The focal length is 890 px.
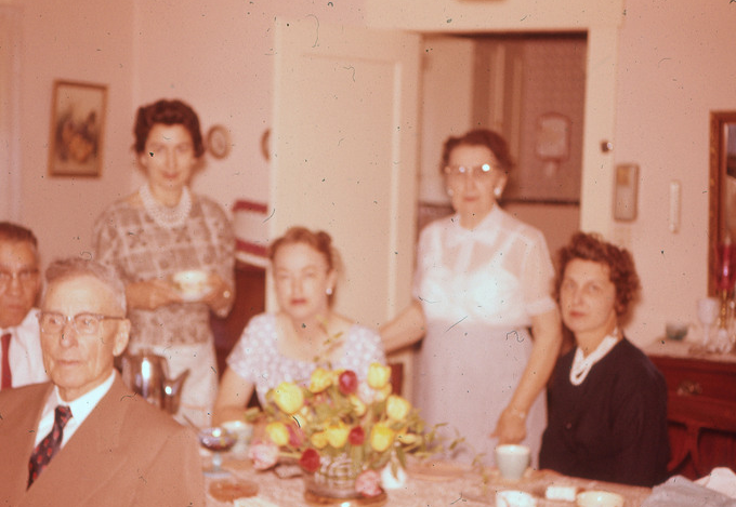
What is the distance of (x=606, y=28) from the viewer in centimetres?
368

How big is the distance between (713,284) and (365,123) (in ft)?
5.28

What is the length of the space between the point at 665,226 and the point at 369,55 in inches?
57.3

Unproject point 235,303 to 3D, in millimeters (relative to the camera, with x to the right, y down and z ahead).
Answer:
(-646, 243, 4353)

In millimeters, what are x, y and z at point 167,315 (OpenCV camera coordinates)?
(-690, 212, 3068)

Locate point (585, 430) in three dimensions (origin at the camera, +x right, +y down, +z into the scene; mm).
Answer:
(585, 479, 2415)

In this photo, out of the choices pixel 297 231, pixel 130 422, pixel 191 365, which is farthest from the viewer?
pixel 191 365

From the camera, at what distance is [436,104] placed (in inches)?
213

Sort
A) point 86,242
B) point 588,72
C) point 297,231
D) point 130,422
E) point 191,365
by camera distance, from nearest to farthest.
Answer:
point 130,422, point 297,231, point 191,365, point 588,72, point 86,242

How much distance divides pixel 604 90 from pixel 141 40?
2.51 m

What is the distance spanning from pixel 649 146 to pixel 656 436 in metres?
1.76

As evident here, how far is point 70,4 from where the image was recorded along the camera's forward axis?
436 cm

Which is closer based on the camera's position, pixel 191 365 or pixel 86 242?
pixel 191 365

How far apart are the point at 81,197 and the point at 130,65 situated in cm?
81

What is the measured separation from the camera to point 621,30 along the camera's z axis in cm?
369

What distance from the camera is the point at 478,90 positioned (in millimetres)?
5644

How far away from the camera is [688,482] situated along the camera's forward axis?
1.86m

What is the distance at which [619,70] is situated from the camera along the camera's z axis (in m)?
3.73

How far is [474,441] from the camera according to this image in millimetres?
3004

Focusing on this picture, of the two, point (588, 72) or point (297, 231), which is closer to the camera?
point (297, 231)

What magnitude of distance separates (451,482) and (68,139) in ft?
10.2

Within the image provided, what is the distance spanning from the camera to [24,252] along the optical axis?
7.90 feet

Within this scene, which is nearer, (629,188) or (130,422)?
(130,422)
